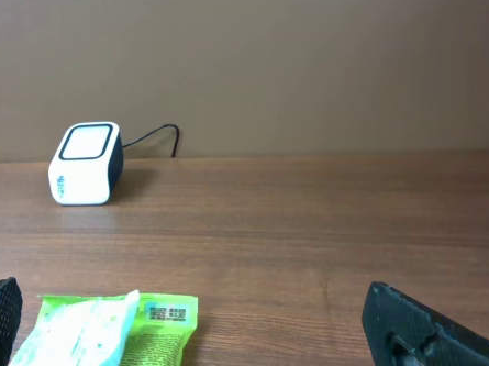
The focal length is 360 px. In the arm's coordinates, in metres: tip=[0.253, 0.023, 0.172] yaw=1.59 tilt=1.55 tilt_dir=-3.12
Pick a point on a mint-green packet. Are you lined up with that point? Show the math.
Mint-green packet: at (165, 323)
Spot straight below the gripper: below the image
Gap right in the image ≈ -0.037 m
Gap up in the image ≈ 0.141 m
Image right, in the arm's axes = (cos(yaw), sin(yaw)) = (cos(1.59), sin(1.59)) = (-0.019, 1.000)
Image up, in the arm's axes = (-sin(yaw), cos(yaw)) = (-1.000, -0.019)
Move = gap right × image right + gap up × image up = -0.037 × (-0.019, 1.000) + 0.141 × (-1.000, -0.019) = (-0.140, -0.040) m
Target = tip + move = (0.253, 0.023) + (-0.140, -0.040) = (0.113, -0.017) m
Distance to move = √((-0.140)² + (-0.040)²) = 0.146 m
Lined up (within 0.02 m)? 0.146 ≥ 0.02, so no
